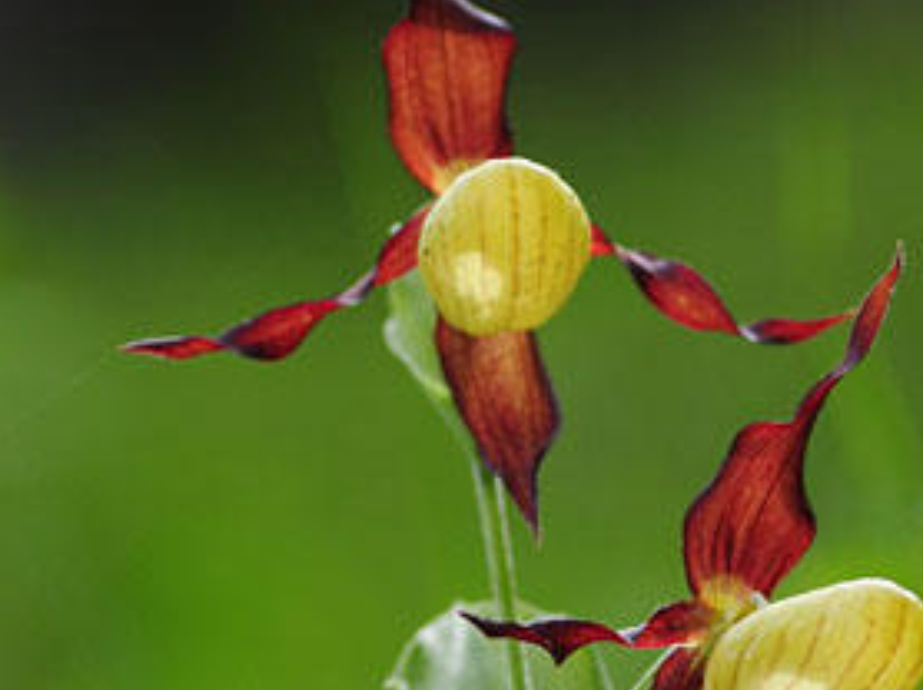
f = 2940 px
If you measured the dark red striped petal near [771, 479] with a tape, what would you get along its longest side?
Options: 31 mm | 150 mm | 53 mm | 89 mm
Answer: 53 mm
